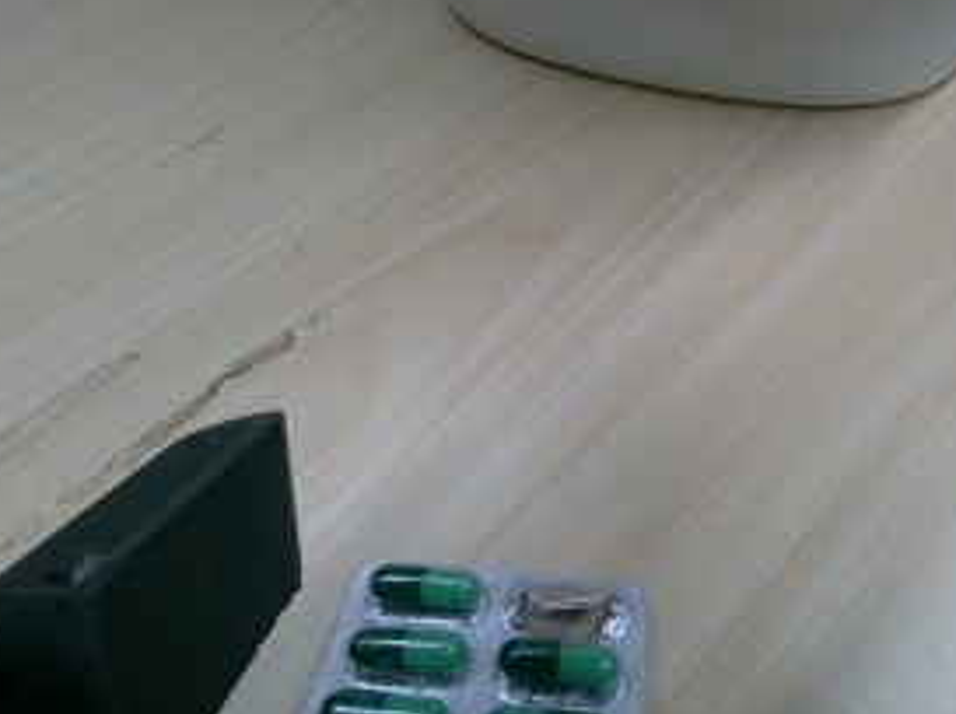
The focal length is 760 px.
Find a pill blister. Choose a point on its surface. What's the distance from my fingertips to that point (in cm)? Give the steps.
Where the fingertips would meet: pixel (639, 442), depth ≈ 11.4 cm
Pill blister: pixel (478, 691), depth ≈ 12.9 cm
Ahead = object depth − fingertip depth = 12.9 − 11.4 = 1.5 cm
Right of the fingertips ≈ -2.6 cm
Down from the fingertips ≈ 4.3 cm
Straight-line distance = √(ahead² + right² + down²) = √(1.5² + (-2.6)² + 4.3²) = 5.2 cm
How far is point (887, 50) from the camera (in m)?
0.20
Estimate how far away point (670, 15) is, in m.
0.20
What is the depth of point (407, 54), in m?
0.24
